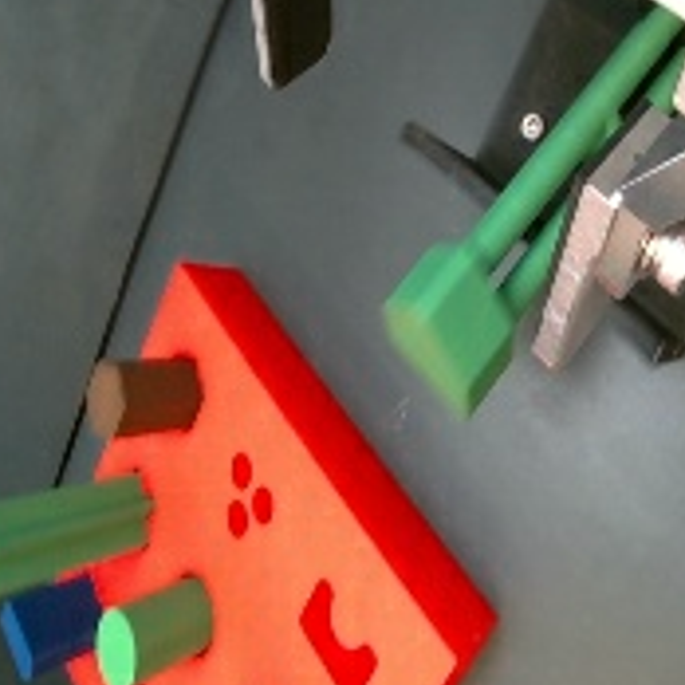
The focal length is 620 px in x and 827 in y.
Q1. Compute the depth of the spot at pixel [442, 639] in camera coordinates. Answer in cm. Leave out the unit.
A1. 27.3

Q2. If I drew a straight line from the spot at pixel [289, 336] to the spot at pixel [588, 545], how long would it be in cm? Leave out the unit.
A2. 19.3

Q3. Estimate the extra distance from the camera to the spot at pixel [198, 576] compared with the spot at pixel [608, 623]. Answer in cm. Leave out the unit.
A3. 8.3

Q4. distance from camera to the spot at pixel [588, 545] in cm? Leave out the unit.
A4. 28.2

Q5. Camera-to-spot at pixel [289, 336] range in cm? Leave out the unit.
A5. 38.5

